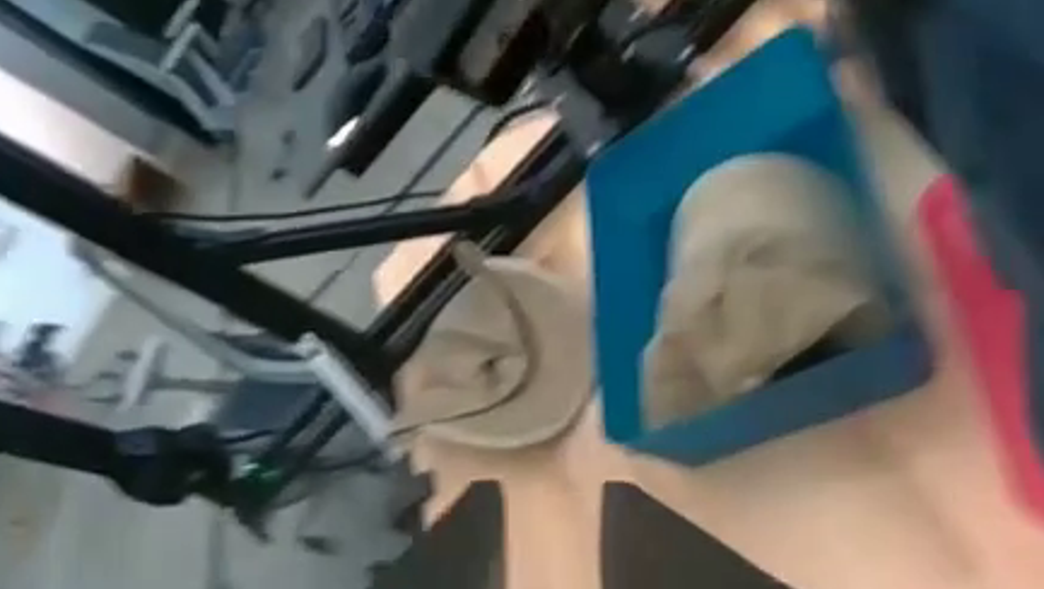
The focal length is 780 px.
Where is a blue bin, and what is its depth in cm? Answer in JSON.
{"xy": [765, 109], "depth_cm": 55.4}
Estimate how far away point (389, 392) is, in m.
0.824
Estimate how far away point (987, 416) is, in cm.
38.8
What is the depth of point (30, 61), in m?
4.672
